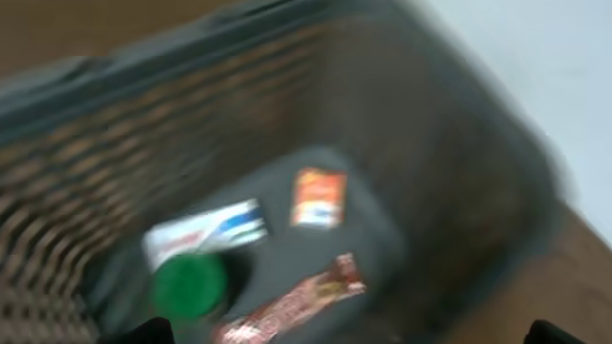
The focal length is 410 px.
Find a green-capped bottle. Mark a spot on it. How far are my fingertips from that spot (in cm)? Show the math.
Where the fingertips would meet: pixel (347, 343), depth ≈ 9.5 cm
Green-capped bottle: pixel (189, 286), depth ≈ 39.2 cm
Forward = object depth − fingertip depth = 39.2 − 9.5 = 29.7 cm
Right of the fingertips ≈ -15.6 cm
Down from the fingertips ≈ 5.0 cm
Distance = √(forward² + right² + down²) = √(29.7² + (-15.6)² + 5.0²) = 33.9 cm
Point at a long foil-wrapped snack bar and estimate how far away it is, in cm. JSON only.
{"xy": [287, 308], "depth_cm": 47.7}
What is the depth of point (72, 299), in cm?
41.1
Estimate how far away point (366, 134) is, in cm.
49.7
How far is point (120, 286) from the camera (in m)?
0.457
